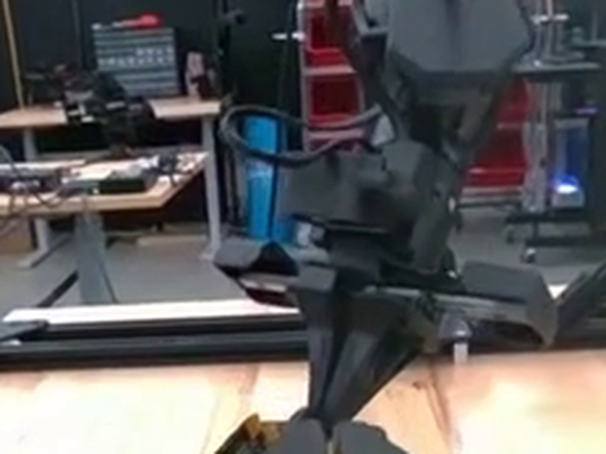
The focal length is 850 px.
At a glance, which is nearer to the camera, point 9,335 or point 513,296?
point 513,296

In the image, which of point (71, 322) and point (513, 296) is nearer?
point (513, 296)

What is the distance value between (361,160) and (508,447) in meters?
0.247

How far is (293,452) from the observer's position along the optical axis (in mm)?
92

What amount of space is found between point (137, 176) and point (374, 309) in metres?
1.684

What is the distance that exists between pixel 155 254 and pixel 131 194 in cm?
224.4

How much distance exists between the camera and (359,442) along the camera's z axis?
96 millimetres

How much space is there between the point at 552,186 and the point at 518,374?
11.648 feet

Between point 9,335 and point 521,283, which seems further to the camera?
point 9,335

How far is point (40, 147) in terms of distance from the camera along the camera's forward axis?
4.146 metres

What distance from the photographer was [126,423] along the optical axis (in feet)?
1.997

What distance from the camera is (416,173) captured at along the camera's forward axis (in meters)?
0.419

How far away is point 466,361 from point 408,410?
10.6cm

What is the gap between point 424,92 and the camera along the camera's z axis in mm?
411

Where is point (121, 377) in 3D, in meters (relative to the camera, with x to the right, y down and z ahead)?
(-0.153, 0.127, 0.696)

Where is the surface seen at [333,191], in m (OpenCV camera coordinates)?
(0.014, -0.016, 0.409)

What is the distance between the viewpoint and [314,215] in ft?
1.351

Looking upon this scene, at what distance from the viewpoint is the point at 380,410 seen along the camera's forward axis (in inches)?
23.97

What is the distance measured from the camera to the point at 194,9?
4.275 meters

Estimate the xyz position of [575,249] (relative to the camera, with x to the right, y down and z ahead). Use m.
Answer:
(1.208, 0.107, 3.845)

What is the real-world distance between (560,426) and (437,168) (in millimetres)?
238
